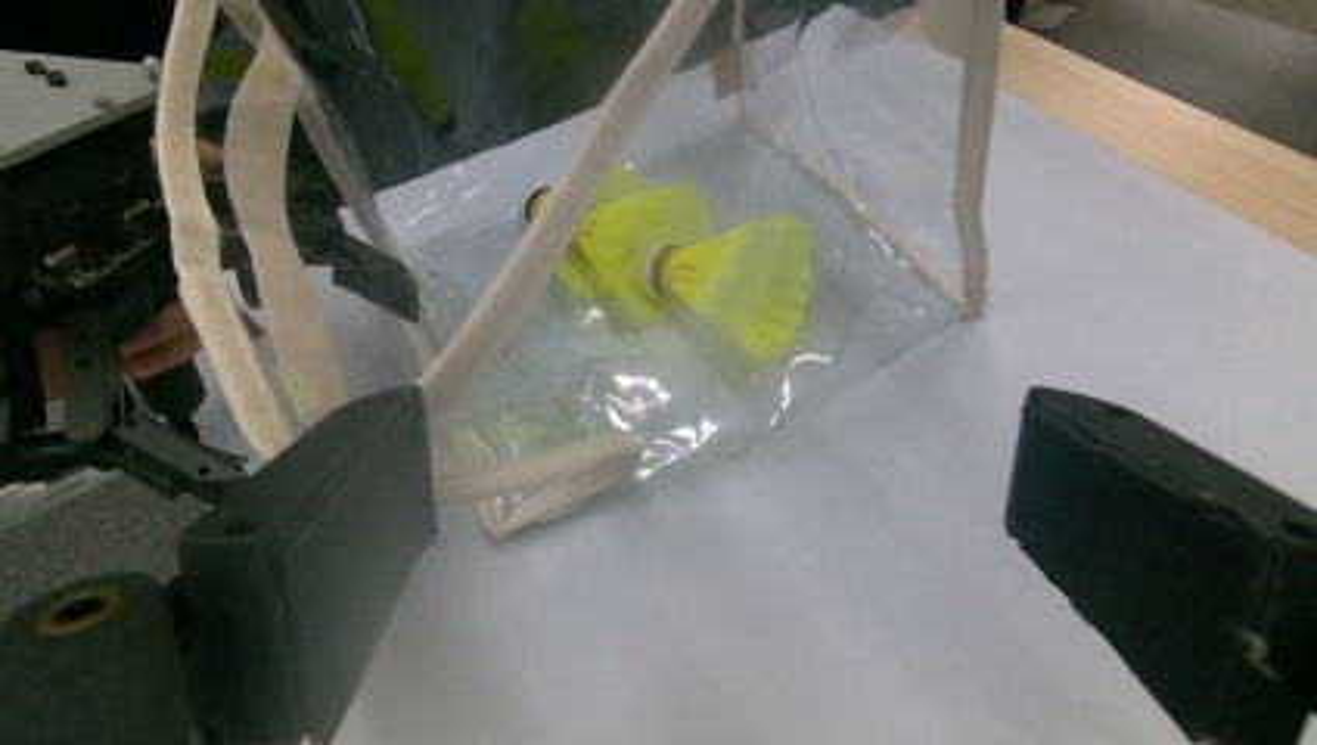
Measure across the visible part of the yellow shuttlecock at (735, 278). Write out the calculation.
Physical size ≈ 6.0 cm
Edges: (722, 234), (761, 359)
Apparent size = √((761 - 722)² + (359 - 234)²) = 131 px
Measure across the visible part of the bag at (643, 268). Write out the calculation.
Physical size ≈ 28.7 cm
Edges: (178, 268), (986, 268)
Apparent size = 986 - 178 = 808 px
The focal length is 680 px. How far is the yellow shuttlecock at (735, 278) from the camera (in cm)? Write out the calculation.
Distance = focal length × physical size / apparent size = 680 × 6.0 / 131 = 31.1 cm
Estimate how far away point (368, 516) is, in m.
0.074
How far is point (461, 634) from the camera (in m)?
0.255
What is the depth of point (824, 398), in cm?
30.0
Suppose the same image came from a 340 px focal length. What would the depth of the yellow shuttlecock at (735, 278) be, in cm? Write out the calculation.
Distance = focal length × physical size / apparent size = 340 × 6.0 / 131 = 15.6 cm
